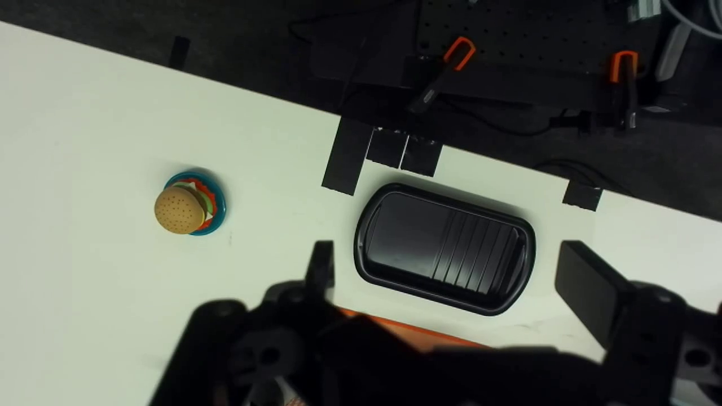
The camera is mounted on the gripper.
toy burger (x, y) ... (180, 210)
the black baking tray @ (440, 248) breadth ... 151 millimetres
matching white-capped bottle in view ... 0
